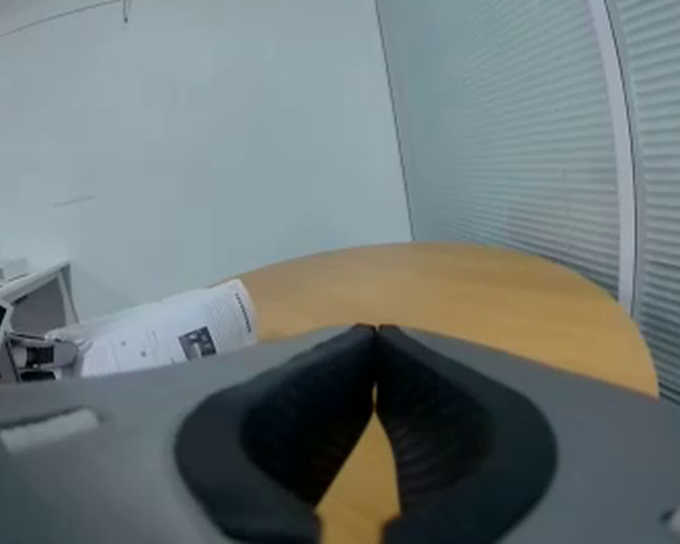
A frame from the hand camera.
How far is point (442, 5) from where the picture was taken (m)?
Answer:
0.73
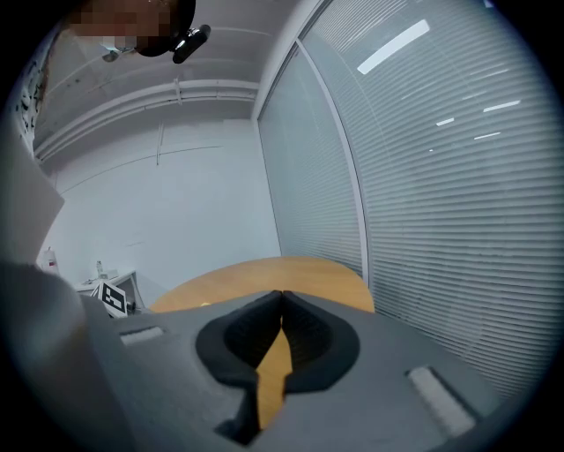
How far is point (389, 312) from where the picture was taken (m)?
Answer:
0.46
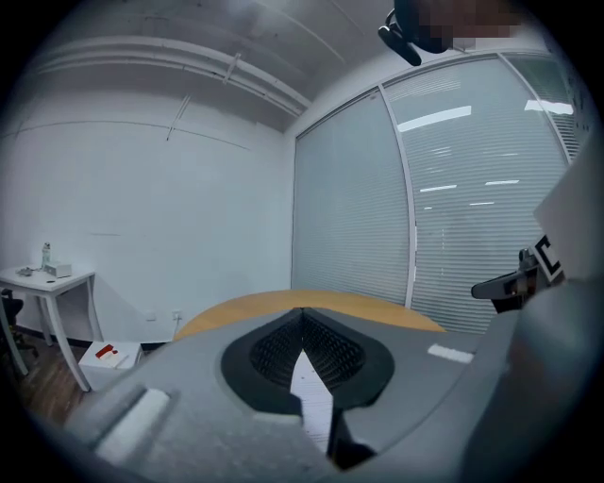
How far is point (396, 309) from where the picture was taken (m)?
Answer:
0.60
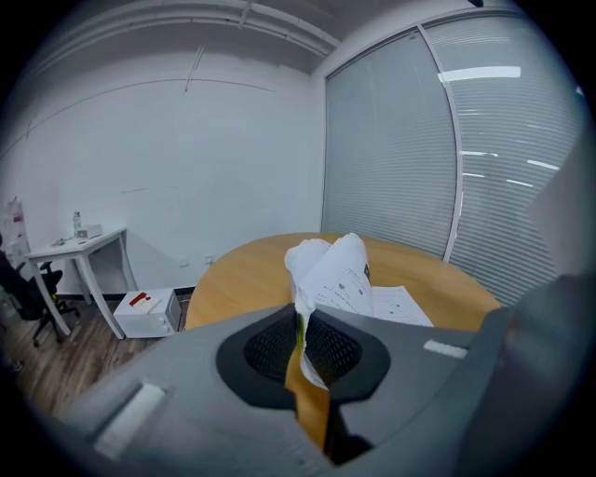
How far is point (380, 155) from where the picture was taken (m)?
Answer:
0.84
